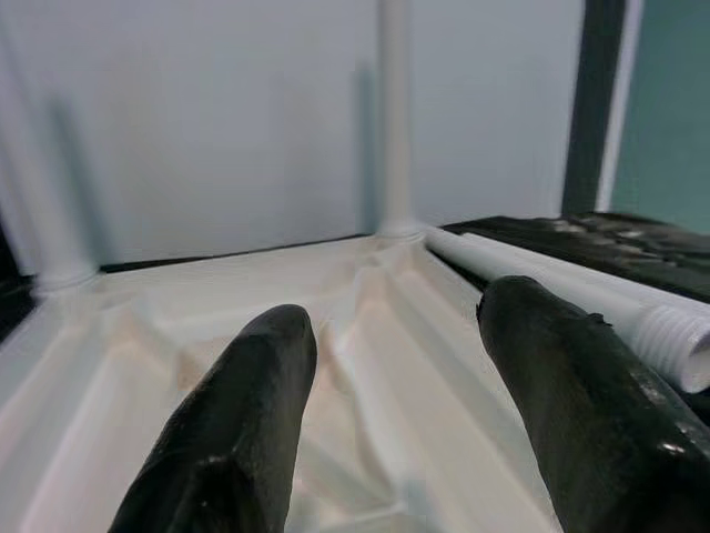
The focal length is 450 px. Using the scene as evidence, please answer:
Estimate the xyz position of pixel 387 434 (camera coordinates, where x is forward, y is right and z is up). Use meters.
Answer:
(0.248, 0.014, -0.090)

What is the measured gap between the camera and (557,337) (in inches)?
2.91

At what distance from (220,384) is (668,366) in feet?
0.970

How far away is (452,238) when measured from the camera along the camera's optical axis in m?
0.505

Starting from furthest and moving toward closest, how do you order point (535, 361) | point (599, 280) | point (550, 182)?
point (550, 182) > point (599, 280) > point (535, 361)

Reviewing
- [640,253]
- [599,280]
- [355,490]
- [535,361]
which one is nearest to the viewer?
[535,361]

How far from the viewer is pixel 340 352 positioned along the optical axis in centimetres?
32.8

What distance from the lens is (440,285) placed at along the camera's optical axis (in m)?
0.386

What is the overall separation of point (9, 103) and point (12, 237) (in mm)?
266

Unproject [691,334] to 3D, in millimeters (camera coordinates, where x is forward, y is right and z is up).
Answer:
(268, 196, -38)

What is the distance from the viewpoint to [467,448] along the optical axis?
9.25 inches

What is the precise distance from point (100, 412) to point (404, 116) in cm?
36.3

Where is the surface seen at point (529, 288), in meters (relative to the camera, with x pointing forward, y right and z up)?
(0.093, 0.035, -0.004)

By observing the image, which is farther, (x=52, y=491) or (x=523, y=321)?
(x=52, y=491)

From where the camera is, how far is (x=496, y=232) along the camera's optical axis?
57.1 cm

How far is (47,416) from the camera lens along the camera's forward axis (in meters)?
0.273

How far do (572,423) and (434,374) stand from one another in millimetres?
233

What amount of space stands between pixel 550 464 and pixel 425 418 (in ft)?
0.632

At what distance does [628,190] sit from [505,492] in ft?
2.458

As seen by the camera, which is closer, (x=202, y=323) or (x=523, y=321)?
(x=523, y=321)

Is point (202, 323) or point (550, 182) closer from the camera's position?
point (202, 323)

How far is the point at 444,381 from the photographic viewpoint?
0.286 metres

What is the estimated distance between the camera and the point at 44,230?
39.1 cm
